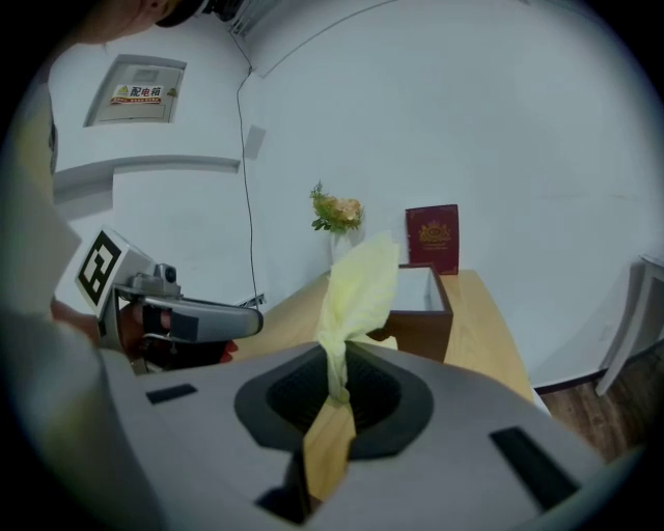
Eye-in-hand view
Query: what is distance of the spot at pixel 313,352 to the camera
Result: About 9.0 cm.
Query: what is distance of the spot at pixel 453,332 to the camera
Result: About 23.9 cm.
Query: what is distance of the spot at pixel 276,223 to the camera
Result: About 85.6 cm.
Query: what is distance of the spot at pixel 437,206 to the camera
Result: About 41.1 cm.
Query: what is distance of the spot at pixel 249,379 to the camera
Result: About 5.0 cm.
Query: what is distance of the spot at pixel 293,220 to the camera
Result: About 78.4 cm.
